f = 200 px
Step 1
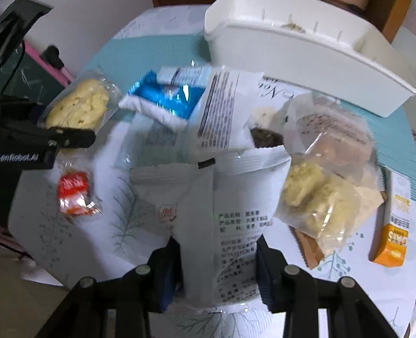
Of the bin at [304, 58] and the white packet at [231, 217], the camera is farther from the bin.
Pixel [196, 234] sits 9 cm from the camera.
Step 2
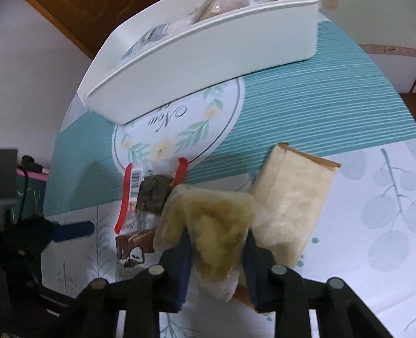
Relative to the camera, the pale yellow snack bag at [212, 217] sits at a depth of 11 cm.
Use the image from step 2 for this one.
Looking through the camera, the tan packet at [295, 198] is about 13 cm away.
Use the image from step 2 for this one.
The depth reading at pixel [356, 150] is 13 cm.
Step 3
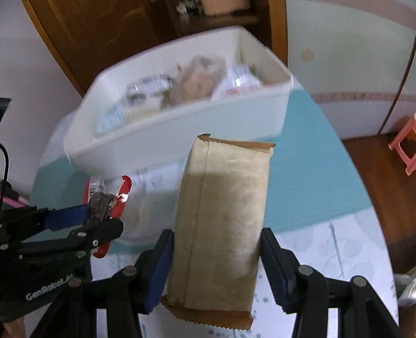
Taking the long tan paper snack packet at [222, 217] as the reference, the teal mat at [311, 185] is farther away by 9 cm.
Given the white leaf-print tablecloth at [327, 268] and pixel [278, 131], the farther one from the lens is pixel [278, 131].
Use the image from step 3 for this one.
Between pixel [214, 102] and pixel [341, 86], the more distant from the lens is pixel [341, 86].
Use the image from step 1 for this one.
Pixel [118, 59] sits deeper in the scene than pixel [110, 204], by 11 cm.
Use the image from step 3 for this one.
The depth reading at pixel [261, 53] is 25 cm.
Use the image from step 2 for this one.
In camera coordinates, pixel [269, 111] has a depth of 18 cm.
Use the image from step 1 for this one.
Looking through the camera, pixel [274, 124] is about 21 cm away.
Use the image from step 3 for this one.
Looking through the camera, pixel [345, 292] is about 5 cm away.
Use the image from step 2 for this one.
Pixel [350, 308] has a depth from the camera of 4 cm.
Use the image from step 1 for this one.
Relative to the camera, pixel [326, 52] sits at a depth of 16 cm.
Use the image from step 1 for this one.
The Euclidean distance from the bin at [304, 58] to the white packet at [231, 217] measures 21 cm.
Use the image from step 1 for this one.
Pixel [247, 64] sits 23 cm from the camera.
